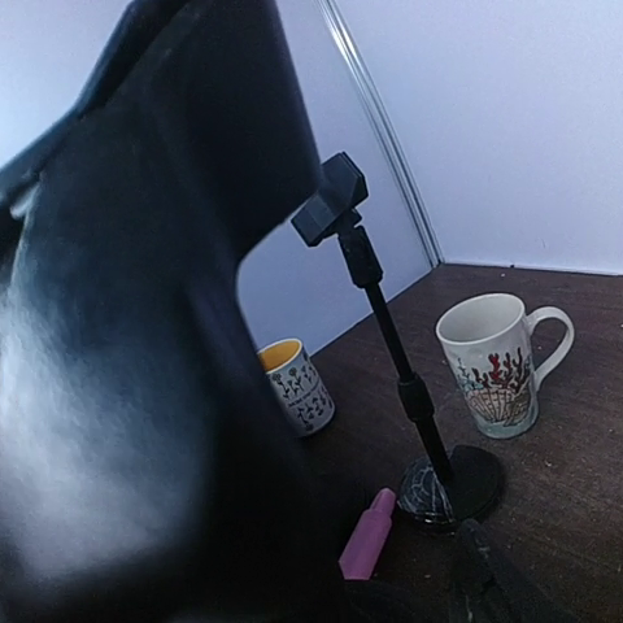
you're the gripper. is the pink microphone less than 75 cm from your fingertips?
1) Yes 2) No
1
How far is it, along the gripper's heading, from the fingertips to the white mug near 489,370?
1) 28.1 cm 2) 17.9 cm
1
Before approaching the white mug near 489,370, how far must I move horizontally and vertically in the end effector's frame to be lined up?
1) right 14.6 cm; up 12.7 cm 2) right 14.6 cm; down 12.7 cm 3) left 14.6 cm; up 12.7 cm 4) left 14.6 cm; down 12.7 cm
2
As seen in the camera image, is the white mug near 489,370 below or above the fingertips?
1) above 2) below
1
